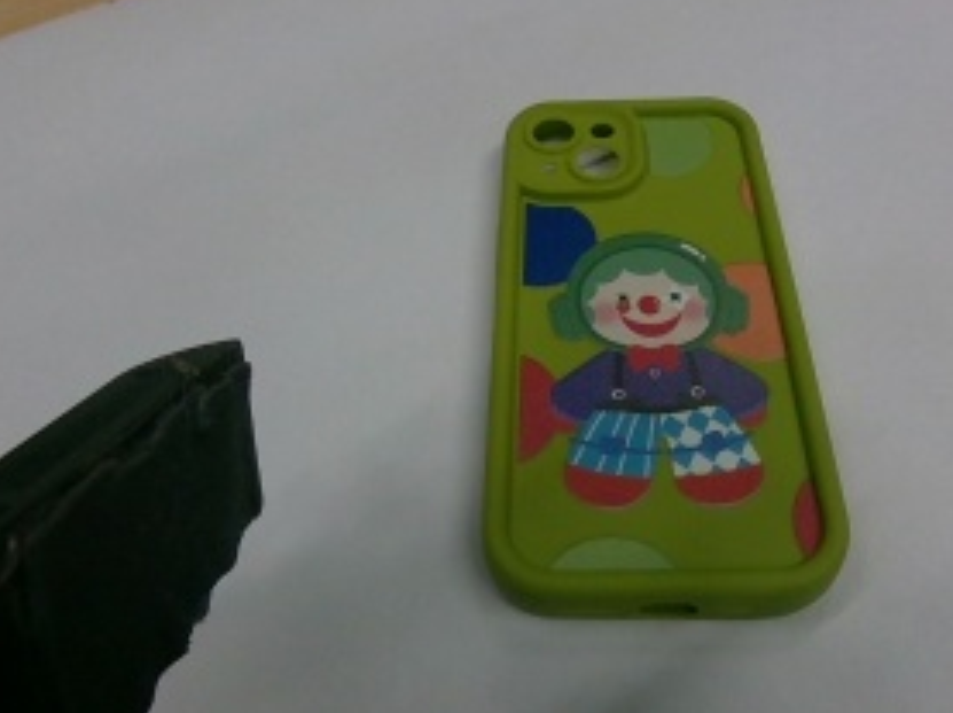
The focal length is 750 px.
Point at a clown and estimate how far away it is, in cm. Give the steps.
Location: (658, 394)
Opposite edges: (576, 370), (744, 370)
Size in the image = 744 - 576 = 168 px
True size: about 3.9 cm
Depth = focal length * true size / size in the image = 750 * 3.9 / 168 = 17.4 cm
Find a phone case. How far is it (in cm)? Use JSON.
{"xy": [662, 494], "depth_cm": 15.8}
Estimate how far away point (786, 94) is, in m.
0.246
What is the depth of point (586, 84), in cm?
25.2
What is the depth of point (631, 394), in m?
0.172
